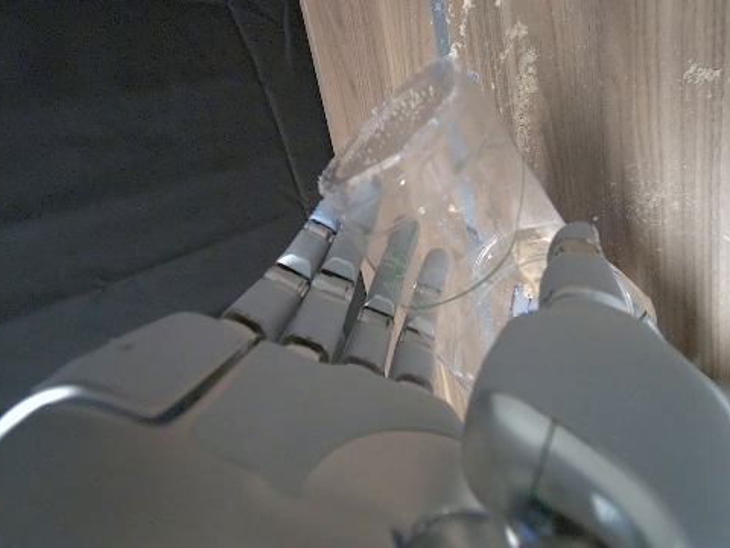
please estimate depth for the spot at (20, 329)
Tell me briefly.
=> About 39.1 cm.
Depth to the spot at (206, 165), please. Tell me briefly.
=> It's 48.9 cm away.
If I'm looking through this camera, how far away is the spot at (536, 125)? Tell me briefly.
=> I'd estimate 32.9 cm.
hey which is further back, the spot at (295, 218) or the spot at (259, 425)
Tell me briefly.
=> Probably the spot at (295, 218).
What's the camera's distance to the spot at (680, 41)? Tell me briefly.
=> About 23.2 cm.
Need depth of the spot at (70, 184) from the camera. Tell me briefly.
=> Depth: 41.2 cm.
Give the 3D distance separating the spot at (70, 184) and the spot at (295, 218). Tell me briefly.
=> It's about 26.3 cm.
